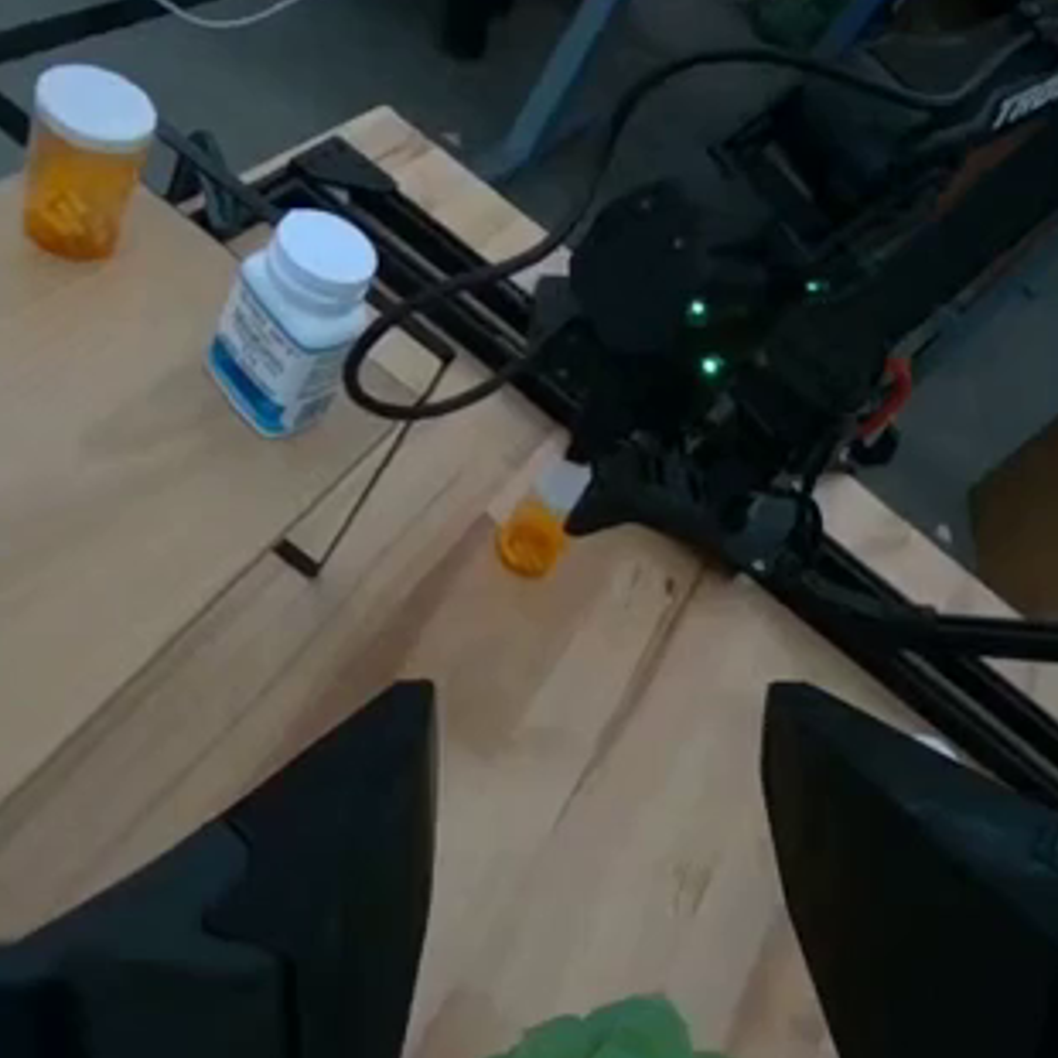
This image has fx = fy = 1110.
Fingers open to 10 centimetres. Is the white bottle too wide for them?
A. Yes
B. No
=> B. No
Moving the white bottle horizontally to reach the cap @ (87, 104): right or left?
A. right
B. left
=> B. left
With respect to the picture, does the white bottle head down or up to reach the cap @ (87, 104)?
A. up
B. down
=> A. up
